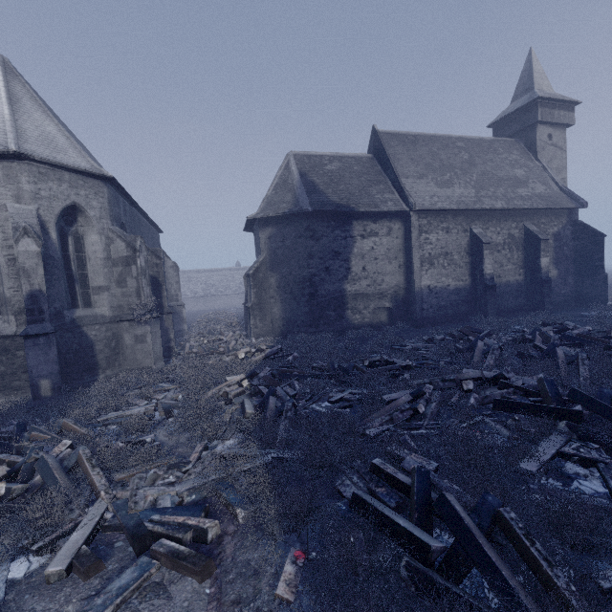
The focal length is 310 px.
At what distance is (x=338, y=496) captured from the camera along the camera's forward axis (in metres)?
4.35

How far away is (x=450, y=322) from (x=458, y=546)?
57.1ft

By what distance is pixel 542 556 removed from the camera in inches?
107

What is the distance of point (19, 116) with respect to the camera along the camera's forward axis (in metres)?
10.2

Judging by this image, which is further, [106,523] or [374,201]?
[374,201]

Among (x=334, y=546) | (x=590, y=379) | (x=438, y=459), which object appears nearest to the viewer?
(x=334, y=546)

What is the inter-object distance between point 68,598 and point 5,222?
34.3ft

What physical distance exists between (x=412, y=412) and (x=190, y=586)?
14.5 ft

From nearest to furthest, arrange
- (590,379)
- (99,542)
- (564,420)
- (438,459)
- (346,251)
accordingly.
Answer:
(99,542)
(438,459)
(564,420)
(590,379)
(346,251)

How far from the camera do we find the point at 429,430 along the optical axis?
5.31 m

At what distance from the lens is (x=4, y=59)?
1113cm

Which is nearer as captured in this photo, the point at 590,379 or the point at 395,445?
the point at 395,445

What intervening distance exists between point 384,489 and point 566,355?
8364 millimetres

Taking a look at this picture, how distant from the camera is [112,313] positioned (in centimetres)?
1145

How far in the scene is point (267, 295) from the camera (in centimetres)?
1831

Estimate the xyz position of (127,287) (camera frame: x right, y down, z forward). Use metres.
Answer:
(-6.73, -0.70, 11.54)

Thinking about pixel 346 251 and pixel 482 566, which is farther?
pixel 346 251

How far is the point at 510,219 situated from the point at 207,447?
72.4 feet

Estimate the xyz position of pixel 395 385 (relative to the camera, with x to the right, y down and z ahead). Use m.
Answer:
(2.26, 2.02, 7.75)

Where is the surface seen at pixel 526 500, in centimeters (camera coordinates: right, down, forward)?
(249, 220, 345)

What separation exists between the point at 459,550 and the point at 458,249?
1849 centimetres

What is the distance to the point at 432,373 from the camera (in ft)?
27.7

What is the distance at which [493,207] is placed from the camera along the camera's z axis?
18.8m
